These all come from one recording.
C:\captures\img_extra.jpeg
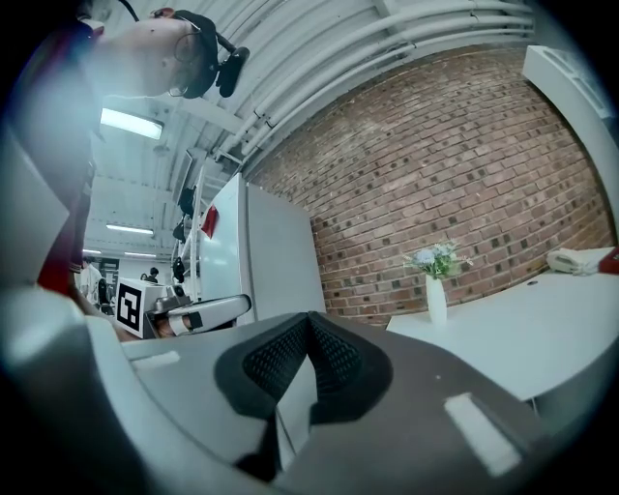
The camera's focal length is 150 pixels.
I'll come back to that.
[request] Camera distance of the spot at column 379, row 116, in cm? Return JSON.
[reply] {"result_cm": 77.7}
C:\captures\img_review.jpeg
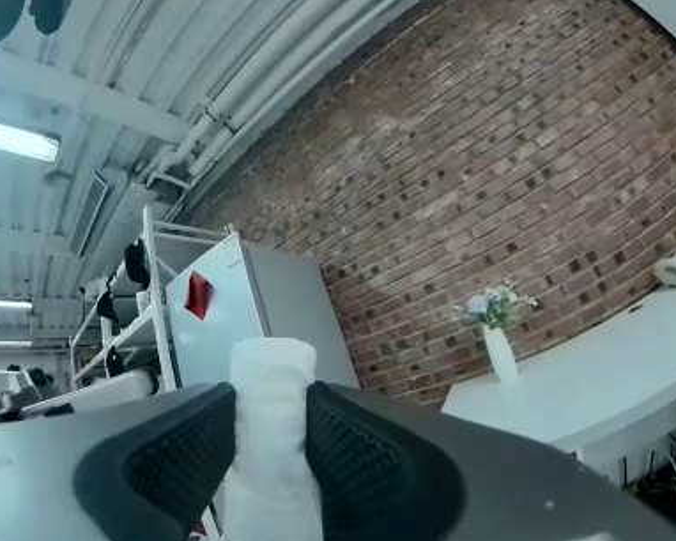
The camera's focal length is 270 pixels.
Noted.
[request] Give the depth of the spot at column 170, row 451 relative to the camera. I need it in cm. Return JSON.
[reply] {"result_cm": 5.7}
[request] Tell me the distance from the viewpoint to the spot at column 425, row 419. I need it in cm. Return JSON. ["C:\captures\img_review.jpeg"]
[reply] {"result_cm": 7.7}
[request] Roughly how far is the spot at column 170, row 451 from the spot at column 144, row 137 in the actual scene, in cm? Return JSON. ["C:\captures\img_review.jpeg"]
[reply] {"result_cm": 233.0}
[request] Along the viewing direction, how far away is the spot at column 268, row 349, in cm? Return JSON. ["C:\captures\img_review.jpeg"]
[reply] {"result_cm": 10.0}
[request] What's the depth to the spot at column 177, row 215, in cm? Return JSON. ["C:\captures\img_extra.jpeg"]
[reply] {"result_cm": 275.9}
